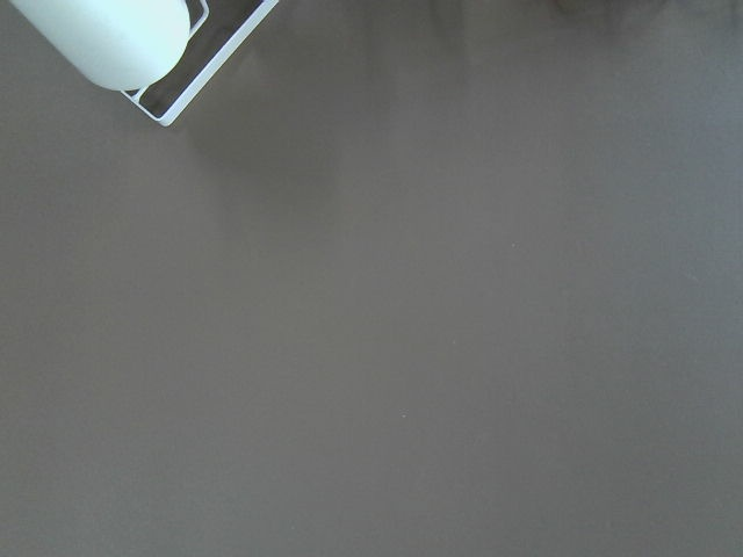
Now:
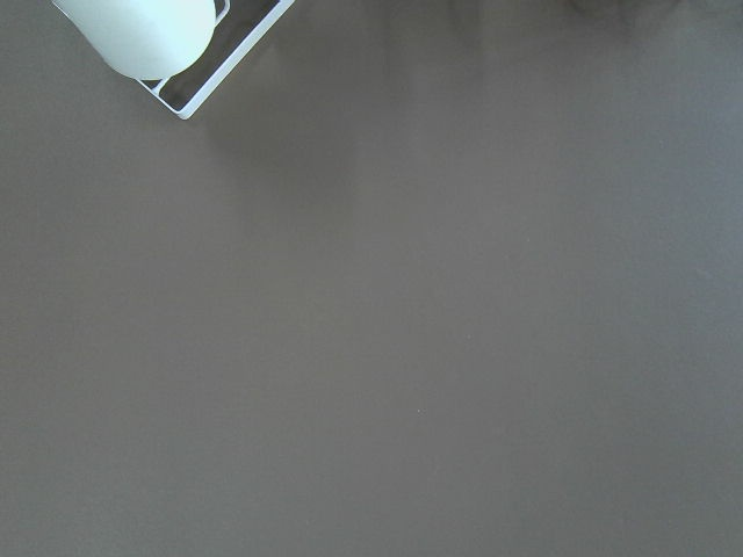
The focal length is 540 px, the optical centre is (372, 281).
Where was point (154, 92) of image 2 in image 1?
[135, 100]
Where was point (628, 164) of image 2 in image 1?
[614, 167]
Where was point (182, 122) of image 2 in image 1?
[164, 129]
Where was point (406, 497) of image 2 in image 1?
[392, 505]
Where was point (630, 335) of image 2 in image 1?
[618, 341]
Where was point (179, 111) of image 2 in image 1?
[160, 119]
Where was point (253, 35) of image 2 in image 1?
[233, 41]
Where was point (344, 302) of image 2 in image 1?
[328, 309]
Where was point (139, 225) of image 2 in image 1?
[122, 234]
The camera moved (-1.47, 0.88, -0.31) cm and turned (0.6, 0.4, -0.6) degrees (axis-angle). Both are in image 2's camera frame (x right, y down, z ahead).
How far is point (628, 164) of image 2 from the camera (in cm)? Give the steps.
Same point in image 1: (614, 167)
Lens distortion: small
With the camera's turn undone = (614, 167) rotated by (-0.6, -0.4, 0.6) degrees = (610, 176)
Shift in x = 610 - 628 = -18 px
Pixels from centre = 610 - 372 = 238 px
Depth = (focal length * move right - pixels from centre * move ahead) / shift = (540 * (-1.47) - 238 * (-0.31)) / (-18) = (-793.8 - (-73.78)) / (-18) = -720.02 / (-18) = 40.0 cm
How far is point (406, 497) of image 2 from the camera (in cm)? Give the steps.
Same point in image 1: (392, 505)
Lens distortion: small
With the camera's turn undone = (392, 505) rotated by (-0.6, -0.4, 0.6) degrees = (386, 512)
Shift in x = 386 - 406 = -20 px
Pixels from centre = 386 - 372 = 14 px
Depth = (focal length * move right - pixels from centre * move ahead) / shift = (540 * (-1.47) - 14 * (-0.31)) / (-20) = (-793.8 - (-4.34)) / (-20) = -789.46 / (-20) = 39.5 cm
